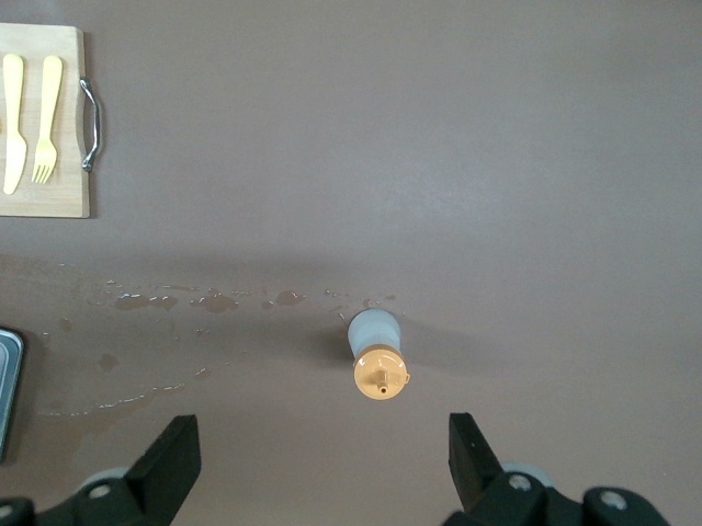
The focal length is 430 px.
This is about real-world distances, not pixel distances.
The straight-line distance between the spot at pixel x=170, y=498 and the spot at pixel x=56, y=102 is fifty-nine centimetres.
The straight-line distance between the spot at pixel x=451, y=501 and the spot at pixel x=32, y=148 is seventy-four centimetres.
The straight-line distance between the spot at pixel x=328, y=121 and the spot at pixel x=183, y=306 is thirty-two centimetres.
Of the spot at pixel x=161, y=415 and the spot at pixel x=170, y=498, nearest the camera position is the spot at pixel x=170, y=498.
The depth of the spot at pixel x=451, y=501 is sixty-one centimetres.
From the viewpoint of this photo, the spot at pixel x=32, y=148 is fifty-four centimetres away.
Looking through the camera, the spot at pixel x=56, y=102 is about fifty-three centimetres away.
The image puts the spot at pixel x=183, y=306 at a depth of fifty-eight centimetres.
